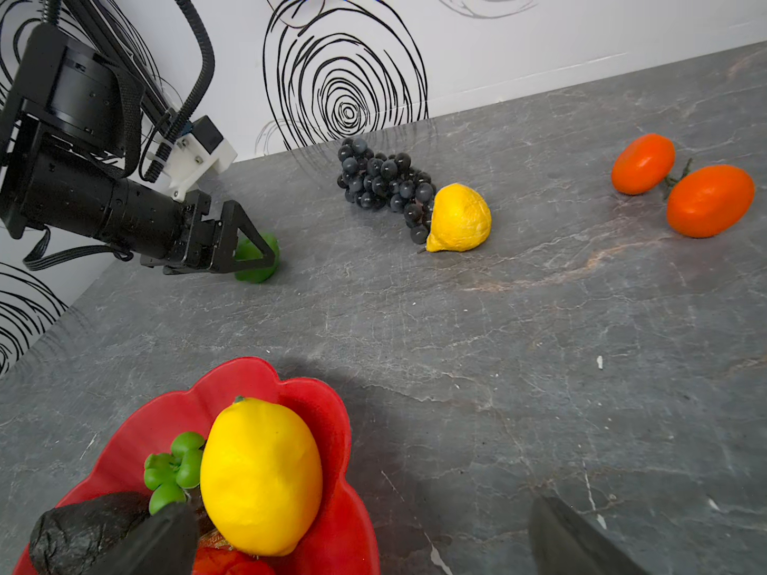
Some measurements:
If this photo were rotated 180 degrees, would the yellow lemon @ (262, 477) end up left of centre? -> No
Which direction, right or left, do you sweep the yellow lemon to get it farther from the gripper, as the camera sees it? -> Left
